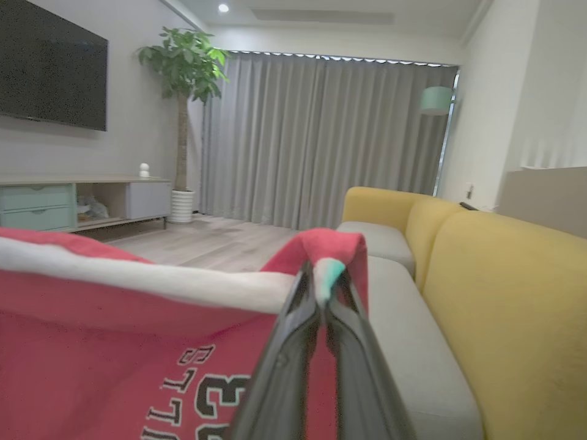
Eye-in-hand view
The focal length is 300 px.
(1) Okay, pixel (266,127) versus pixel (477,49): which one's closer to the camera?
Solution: Of pixel (266,127) and pixel (477,49), the camera is closer to pixel (477,49).
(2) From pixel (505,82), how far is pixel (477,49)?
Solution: The distance of pixel (505,82) from pixel (477,49) is about 1.09 m.
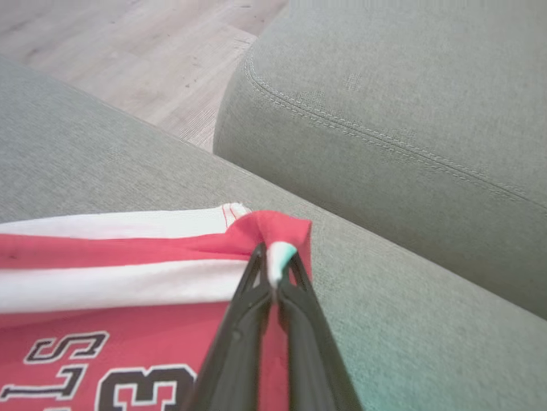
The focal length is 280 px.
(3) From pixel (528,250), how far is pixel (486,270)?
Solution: The distance of pixel (528,250) from pixel (486,270) is about 0.04 m.
